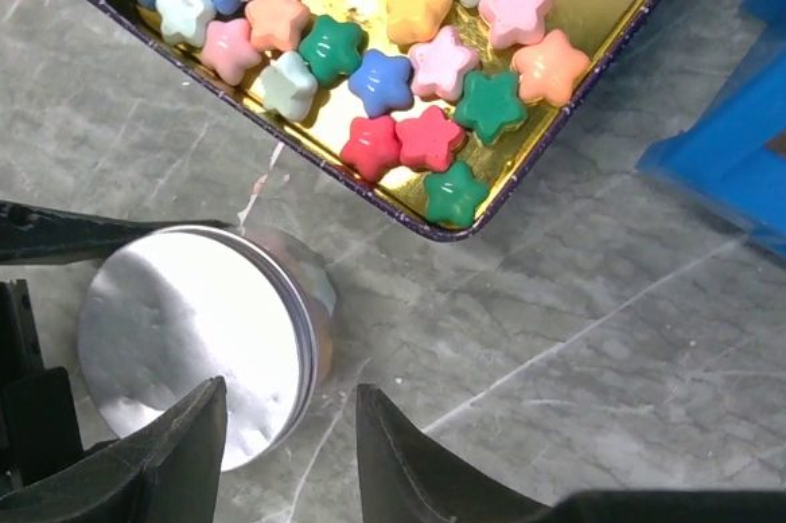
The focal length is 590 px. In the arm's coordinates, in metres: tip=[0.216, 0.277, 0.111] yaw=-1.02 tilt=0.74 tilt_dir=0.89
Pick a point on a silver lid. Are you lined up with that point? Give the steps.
Silver lid: pixel (191, 316)
Going straight down, the gripper lands at: (369, 323)
Offset right in the image ≈ -0.043 m
Offset up in the image ≈ 0.014 m
Image right, in the arm's axes = (cos(yaw), sin(yaw)) = (cos(-1.02), sin(-1.02)) = (0.523, -0.852)
Image up, in the arm's axes = (-sin(yaw), cos(yaw)) = (0.852, 0.523)
Move = offset right × image right + offset up × image up = -0.043 × (0.523, -0.852) + 0.014 × (0.852, 0.523) = (-0.011, 0.044) m
Target = tip + move = (0.216, 0.277) + (-0.011, 0.044) = (0.205, 0.321) m
Length of the move = √((-0.011)² + 0.044²) = 0.045 m
Lined up (within 0.02 m)? 0.045 ≥ 0.02, so no
